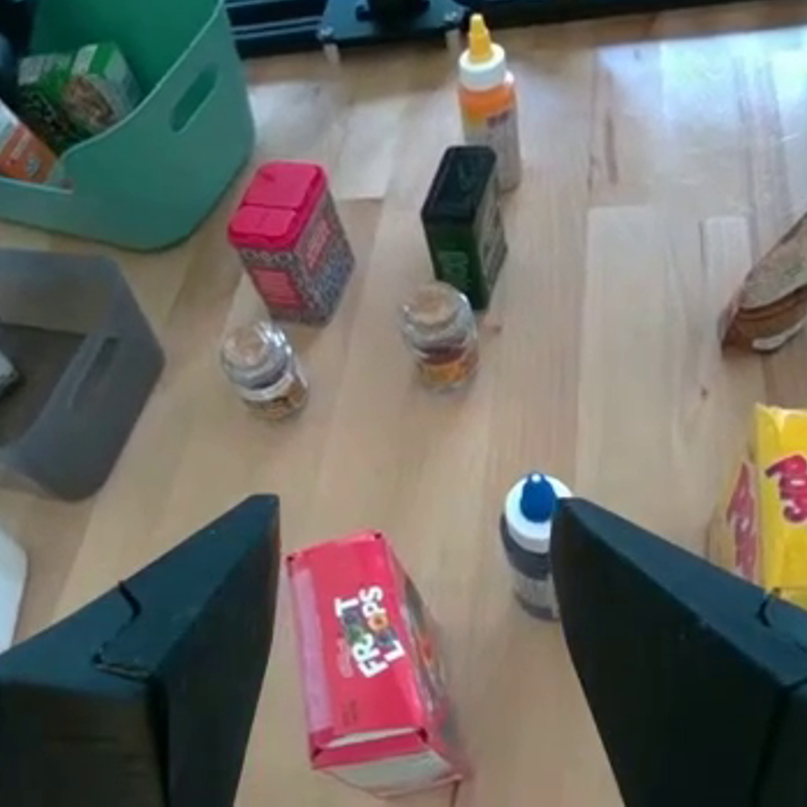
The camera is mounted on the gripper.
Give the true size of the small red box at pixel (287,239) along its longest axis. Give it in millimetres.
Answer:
103 millimetres
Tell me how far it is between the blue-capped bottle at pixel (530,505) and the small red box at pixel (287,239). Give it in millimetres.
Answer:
224 millimetres
